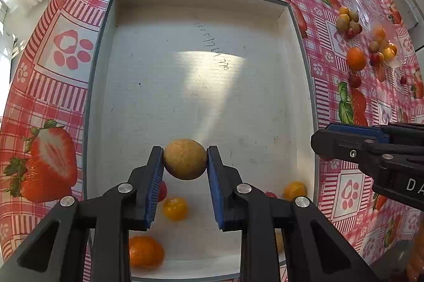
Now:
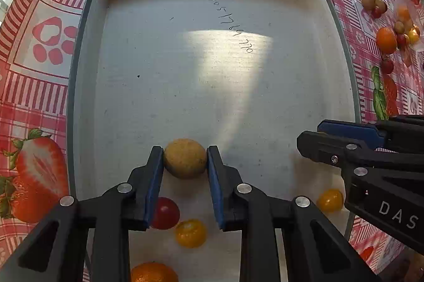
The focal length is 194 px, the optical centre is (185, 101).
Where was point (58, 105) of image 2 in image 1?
[72, 102]
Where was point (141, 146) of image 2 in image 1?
[140, 137]
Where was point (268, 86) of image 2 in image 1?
[239, 96]
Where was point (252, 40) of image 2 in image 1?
[229, 60]
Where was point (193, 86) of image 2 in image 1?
[181, 94]
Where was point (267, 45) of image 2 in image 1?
[240, 64]
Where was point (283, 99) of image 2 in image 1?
[251, 106]
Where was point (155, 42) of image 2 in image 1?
[154, 58]
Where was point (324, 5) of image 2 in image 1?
[292, 32]
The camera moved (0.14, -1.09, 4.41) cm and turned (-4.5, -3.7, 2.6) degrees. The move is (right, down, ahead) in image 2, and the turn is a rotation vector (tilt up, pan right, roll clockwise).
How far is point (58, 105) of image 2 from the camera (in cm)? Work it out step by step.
Match in image 1: (72, 102)
Lens distortion: too large to triangulate
Depth by eye ≈ 13.5 cm
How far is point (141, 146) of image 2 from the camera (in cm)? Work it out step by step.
Match in image 1: (140, 137)
Lens distortion: small
Without the rotation = (140, 137) rotated by (4.5, 3.7, -2.6) degrees = (155, 123)
Shift in y = 123 − 146 = -23 px
Pixels from centre = 123 − 101 = 22 px
Depth = (focal length × move down − pixels from centre × move ahead) ÷ shift = (194 × (-1.09) − 22 × 4.41) ÷ (-23) = (-211.46 − 97.02) ÷ (-23) = -308.48 ÷ (-23) = 13.4 cm
